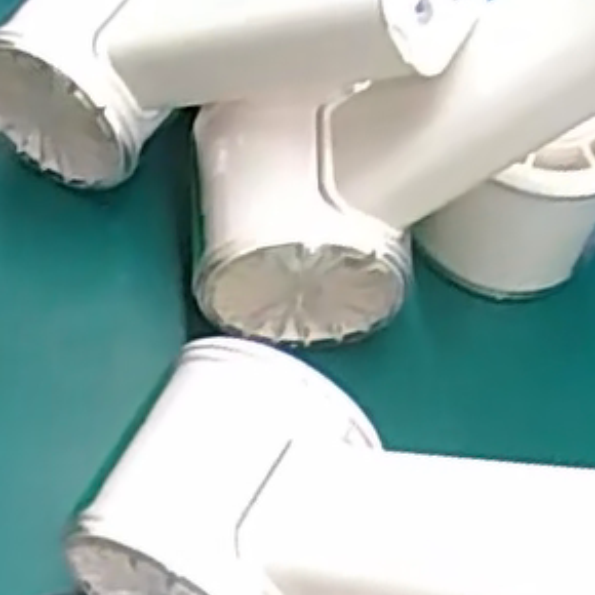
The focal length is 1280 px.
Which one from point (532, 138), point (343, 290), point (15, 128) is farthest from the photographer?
point (15, 128)

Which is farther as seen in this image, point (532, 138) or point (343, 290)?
point (343, 290)

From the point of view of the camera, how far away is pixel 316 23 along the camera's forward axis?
285 mm

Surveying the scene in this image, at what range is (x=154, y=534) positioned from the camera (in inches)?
10.77

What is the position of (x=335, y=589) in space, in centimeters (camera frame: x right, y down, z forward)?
(0.7, 5.9, 26.1)

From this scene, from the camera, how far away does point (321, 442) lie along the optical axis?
0.281 meters

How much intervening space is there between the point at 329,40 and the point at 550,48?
1.89 inches

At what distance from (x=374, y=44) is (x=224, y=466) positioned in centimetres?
9.9

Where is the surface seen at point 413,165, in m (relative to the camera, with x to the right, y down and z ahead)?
(0.027, -0.031, 0.305)

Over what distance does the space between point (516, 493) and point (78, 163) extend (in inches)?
7.07

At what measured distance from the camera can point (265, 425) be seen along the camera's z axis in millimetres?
285

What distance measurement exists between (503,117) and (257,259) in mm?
71

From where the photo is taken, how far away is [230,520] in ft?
0.902

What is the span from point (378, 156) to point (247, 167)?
0.061 metres

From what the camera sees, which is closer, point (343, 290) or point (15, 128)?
point (343, 290)

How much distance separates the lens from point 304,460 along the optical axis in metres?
0.278

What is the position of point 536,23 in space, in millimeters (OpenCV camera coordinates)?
(52, -60, 284)

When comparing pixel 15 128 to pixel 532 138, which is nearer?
pixel 532 138

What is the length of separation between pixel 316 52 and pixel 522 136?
1.99 inches

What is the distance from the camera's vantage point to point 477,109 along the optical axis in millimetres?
291

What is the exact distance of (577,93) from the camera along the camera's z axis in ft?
0.926

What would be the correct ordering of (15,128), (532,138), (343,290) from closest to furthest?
(532,138) < (343,290) < (15,128)

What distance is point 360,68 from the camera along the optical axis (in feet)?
0.950
